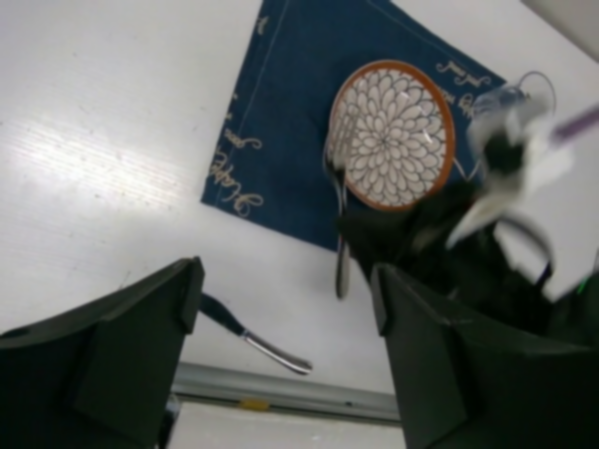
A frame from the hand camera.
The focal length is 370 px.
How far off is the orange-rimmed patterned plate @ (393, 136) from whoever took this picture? 0.532 m.
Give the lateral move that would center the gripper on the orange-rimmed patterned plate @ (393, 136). 0.139 m to the right.
